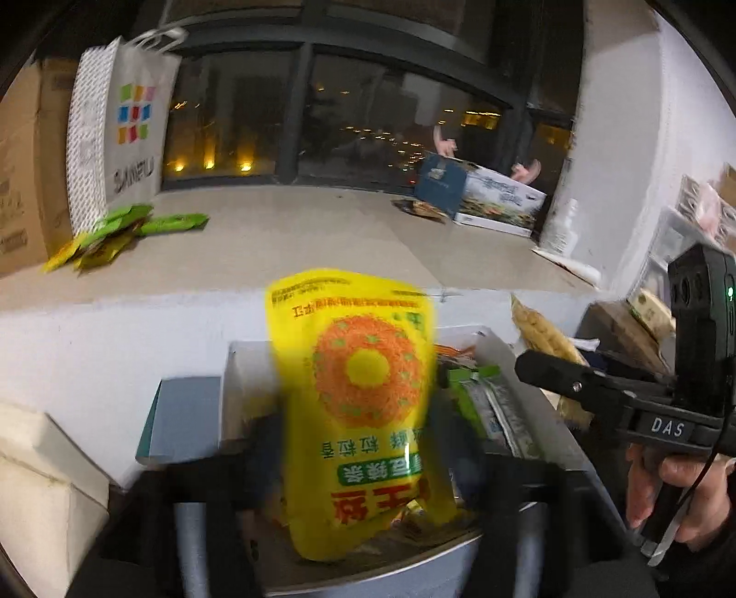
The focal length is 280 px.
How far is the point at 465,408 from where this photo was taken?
0.809ft

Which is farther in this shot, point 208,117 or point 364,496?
point 208,117

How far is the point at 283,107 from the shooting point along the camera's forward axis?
22.56 inches

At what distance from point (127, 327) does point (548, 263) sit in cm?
81.9

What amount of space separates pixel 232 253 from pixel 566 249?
2.571ft

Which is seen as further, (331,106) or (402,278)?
(331,106)

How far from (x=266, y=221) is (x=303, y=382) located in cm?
42.2

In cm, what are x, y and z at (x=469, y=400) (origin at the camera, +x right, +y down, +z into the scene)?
(10.3, 7.8, 25.1)

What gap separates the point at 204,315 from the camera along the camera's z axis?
0.273 m

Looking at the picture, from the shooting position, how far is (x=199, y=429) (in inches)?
10.58

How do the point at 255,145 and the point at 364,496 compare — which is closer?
the point at 364,496

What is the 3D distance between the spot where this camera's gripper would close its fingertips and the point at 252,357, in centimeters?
15.3

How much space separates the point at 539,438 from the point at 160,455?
408 mm

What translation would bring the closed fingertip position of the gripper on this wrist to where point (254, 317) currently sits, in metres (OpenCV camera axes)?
(-0.119, -0.036, 0.164)

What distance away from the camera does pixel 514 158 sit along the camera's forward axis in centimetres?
77.7

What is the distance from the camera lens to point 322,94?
0.578m

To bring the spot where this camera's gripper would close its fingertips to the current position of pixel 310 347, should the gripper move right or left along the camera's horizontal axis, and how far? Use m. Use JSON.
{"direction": "left", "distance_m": 0.019}

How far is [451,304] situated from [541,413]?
7.48 inches

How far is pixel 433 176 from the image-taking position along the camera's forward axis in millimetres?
691

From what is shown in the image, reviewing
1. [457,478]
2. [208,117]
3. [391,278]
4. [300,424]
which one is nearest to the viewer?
[457,478]

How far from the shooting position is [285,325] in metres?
0.105

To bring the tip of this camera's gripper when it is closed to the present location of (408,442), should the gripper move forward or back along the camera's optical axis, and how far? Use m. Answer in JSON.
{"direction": "back", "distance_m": 0.035}

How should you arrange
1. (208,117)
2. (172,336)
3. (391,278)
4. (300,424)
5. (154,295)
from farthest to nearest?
(208,117), (391,278), (172,336), (154,295), (300,424)

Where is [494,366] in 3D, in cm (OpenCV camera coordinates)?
(15.2, 5.6, 29.9)

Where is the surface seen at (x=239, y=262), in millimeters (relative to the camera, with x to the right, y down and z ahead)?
(-154, -69, 325)

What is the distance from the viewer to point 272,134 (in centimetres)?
61.5

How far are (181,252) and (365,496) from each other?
375 mm
